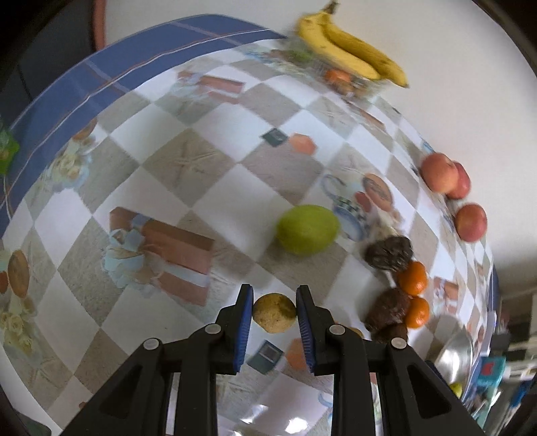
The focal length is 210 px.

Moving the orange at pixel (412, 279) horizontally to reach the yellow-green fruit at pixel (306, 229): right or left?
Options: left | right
left

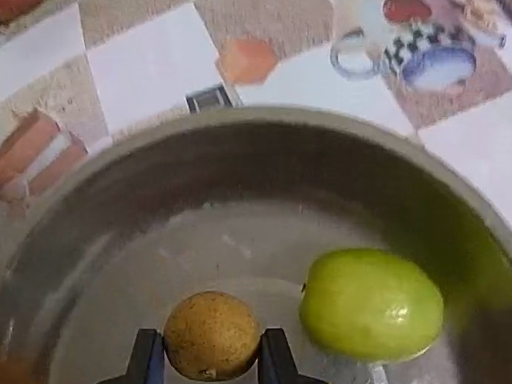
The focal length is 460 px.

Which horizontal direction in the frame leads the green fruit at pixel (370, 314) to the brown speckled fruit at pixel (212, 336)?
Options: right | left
left

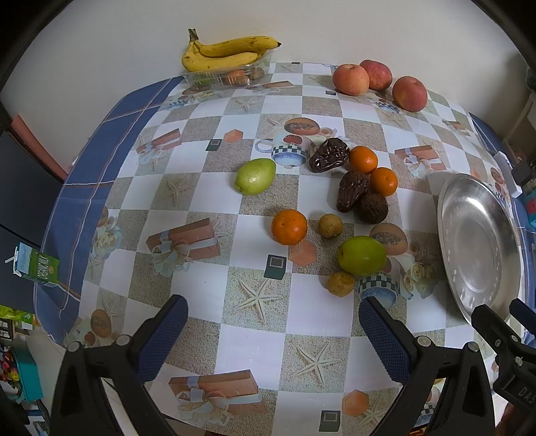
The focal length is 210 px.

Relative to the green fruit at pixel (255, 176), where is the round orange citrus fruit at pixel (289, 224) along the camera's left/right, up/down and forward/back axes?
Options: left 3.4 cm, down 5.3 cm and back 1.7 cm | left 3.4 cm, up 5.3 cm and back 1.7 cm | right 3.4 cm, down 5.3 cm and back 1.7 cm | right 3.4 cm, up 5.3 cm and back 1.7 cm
right 3.4 cm, down 5.3 cm and back 1.7 cm

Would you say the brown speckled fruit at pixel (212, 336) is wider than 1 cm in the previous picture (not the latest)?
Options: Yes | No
Yes

